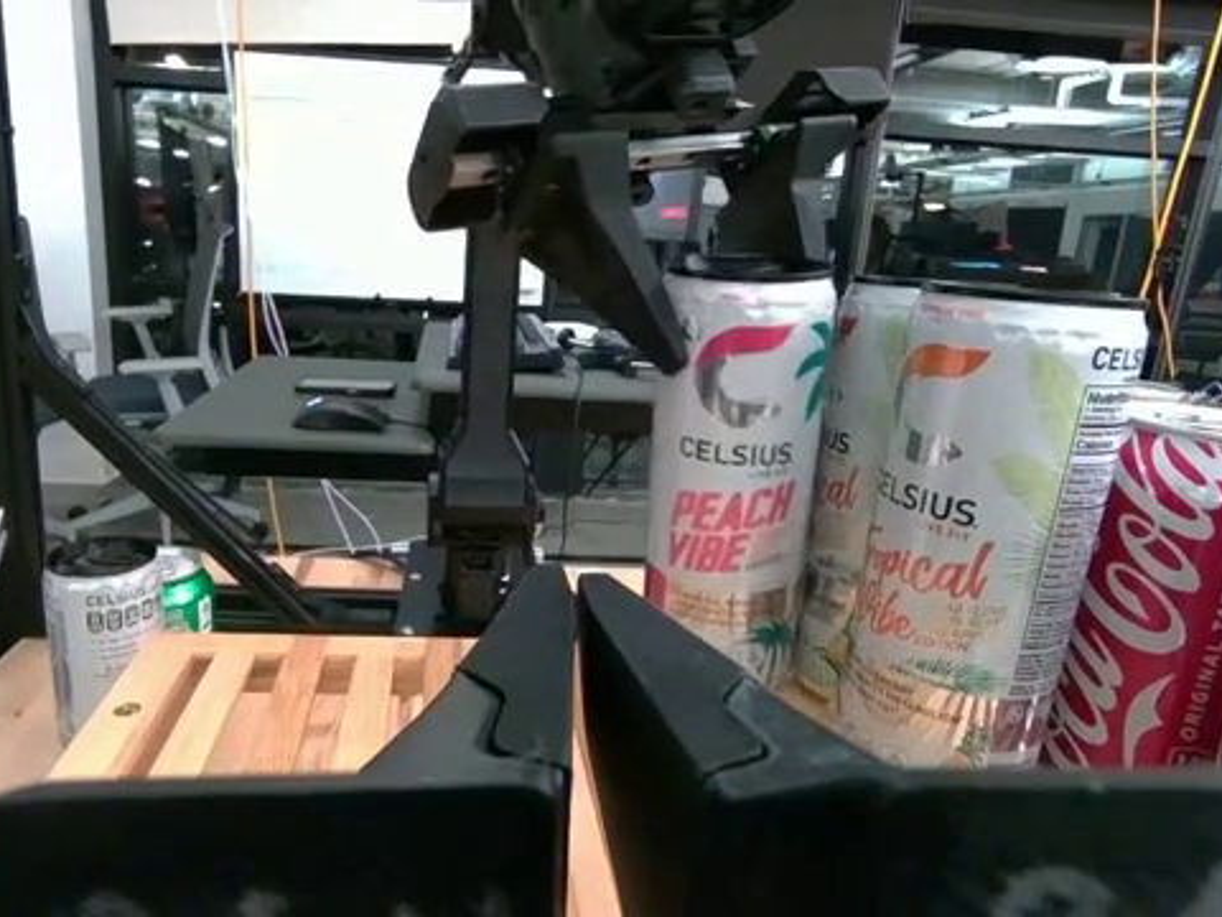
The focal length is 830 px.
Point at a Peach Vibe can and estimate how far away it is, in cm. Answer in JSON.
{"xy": [742, 485], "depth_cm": 28.0}
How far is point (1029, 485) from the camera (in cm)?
20.9
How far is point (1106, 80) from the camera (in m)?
3.59
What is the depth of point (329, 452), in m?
1.07
